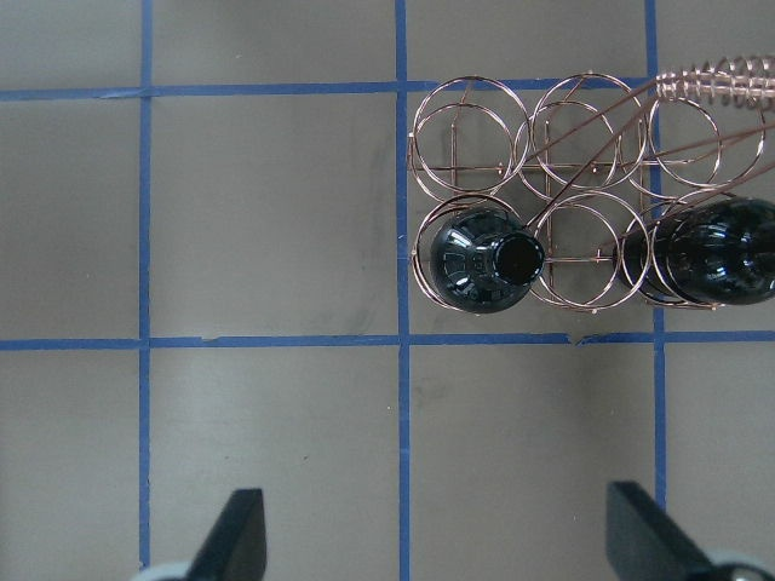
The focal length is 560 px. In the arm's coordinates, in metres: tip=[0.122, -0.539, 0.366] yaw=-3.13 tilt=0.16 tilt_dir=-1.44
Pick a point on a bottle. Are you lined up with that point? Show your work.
Bottle: at (486, 259)
Where the gripper would land: (413, 378)
Gap right in the image ~ 0.036 m
Gap up in the image ~ 0.083 m
Image right, in the arm's axes = (cos(yaw), sin(yaw)) = (cos(-3.13), sin(-3.13)) = (-1.000, -0.012)
Image up, in the arm's axes = (-sin(yaw), cos(yaw)) = (0.012, -1.000)
Move = gap right * image right + gap up * image up = 0.036 * (-1.000, -0.012) + 0.083 * (0.012, -1.000) = (-0.035, -0.083) m
Target = tip + move = (0.122, -0.539) + (-0.035, -0.083) = (0.087, -0.622) m
Distance to move = sqrt((-0.035)**2 + (-0.083)**2) = 0.090 m
Lined up (within 0.02 m)? 0.090 >= 0.02, so no
